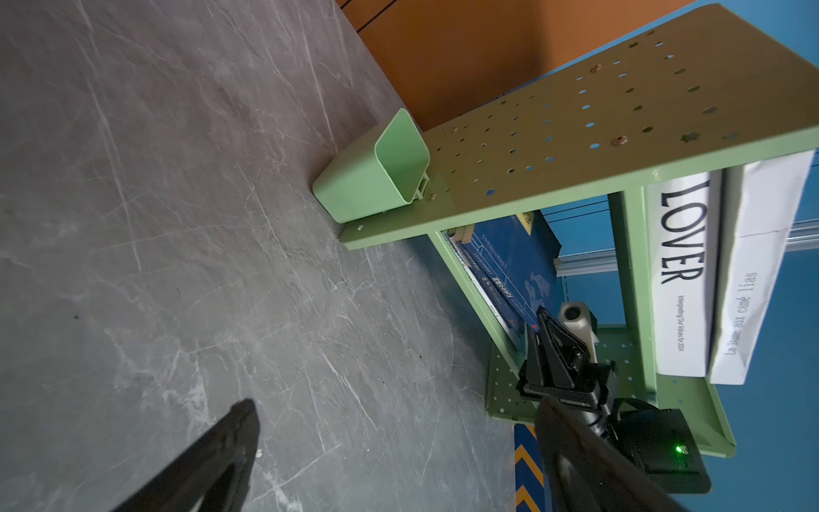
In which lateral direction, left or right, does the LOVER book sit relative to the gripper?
Right
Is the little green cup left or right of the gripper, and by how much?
1.6 centimetres left
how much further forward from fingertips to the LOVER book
13.8 centimetres
